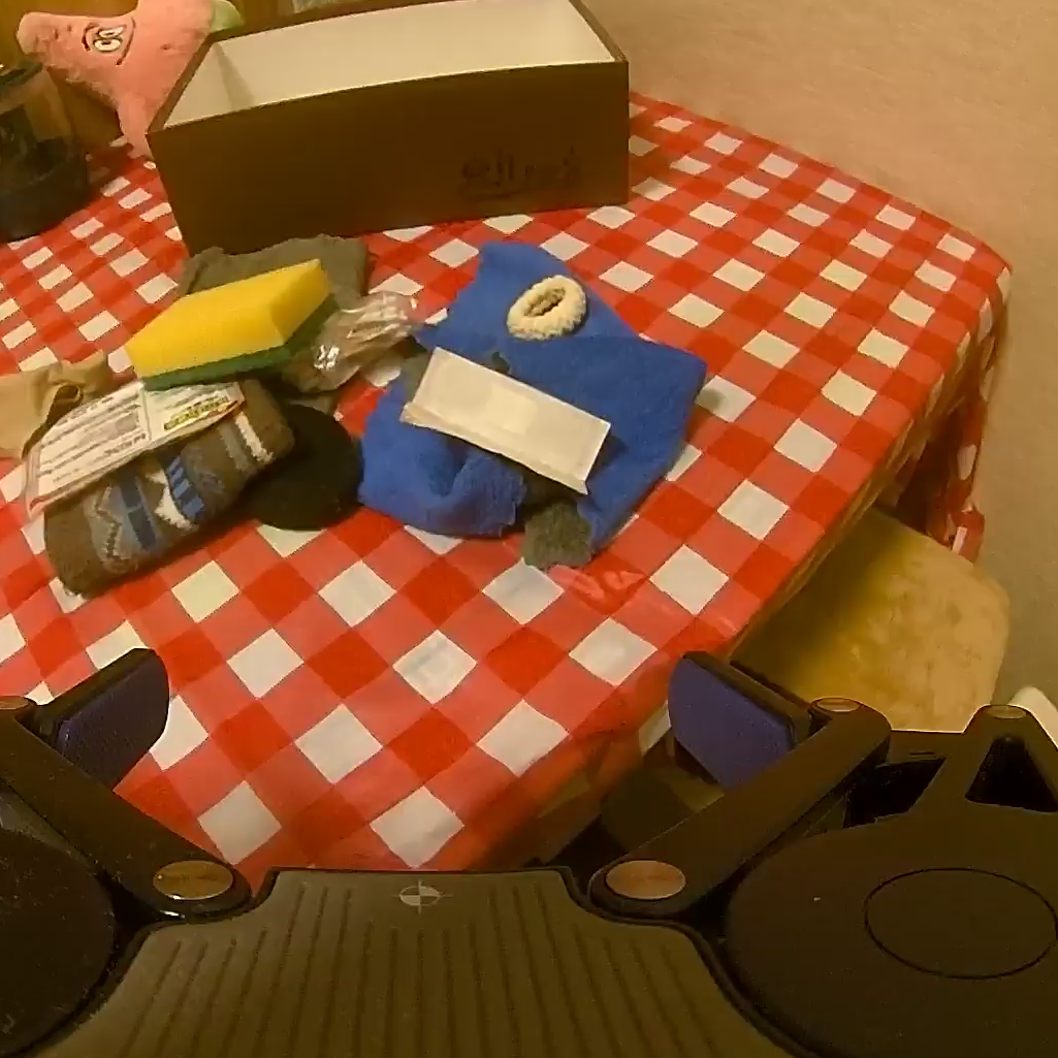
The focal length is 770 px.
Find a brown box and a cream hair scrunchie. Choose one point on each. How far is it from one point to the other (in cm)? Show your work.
Brown box: at (480, 100), depth ≈ 47.8 cm
Cream hair scrunchie: at (549, 310), depth ≈ 46.3 cm
Gap in the image plane ≈ 15.7 cm
Depth gap = 47.8 - 46.3 = 1.5 cm
Total distance = √(gap in the image plane² + depth gap²) = √(15.7² + 1.5²) = 15.8 cm
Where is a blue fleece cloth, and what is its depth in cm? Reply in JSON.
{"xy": [434, 482], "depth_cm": 36.1}
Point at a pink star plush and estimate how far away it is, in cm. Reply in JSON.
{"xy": [130, 59], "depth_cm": 64.7}
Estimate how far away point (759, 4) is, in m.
0.52
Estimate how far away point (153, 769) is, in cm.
30.9
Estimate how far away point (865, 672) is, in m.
0.48
